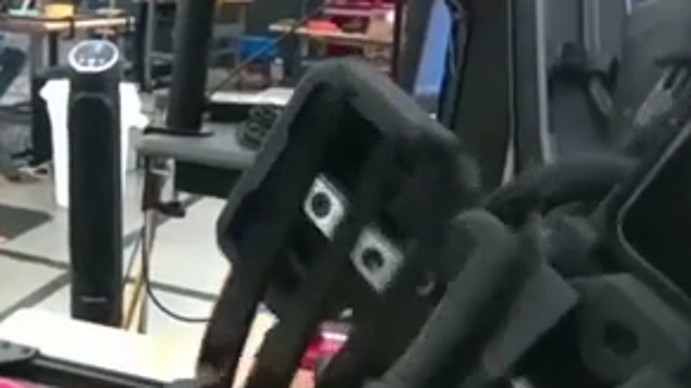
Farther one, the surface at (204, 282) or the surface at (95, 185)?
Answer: That would be the surface at (204, 282).
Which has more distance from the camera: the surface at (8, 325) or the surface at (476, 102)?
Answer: The surface at (8, 325) is further away.
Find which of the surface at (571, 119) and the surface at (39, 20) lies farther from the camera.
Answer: The surface at (39, 20), it's more distant.
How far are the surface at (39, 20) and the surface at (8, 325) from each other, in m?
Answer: ~4.07 m
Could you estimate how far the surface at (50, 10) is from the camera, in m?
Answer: Approximately 4.53 m.
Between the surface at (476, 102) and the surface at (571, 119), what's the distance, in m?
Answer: They're about 0.11 m apart.
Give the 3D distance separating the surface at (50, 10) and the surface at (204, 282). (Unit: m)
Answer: Roughly 2.44 m.
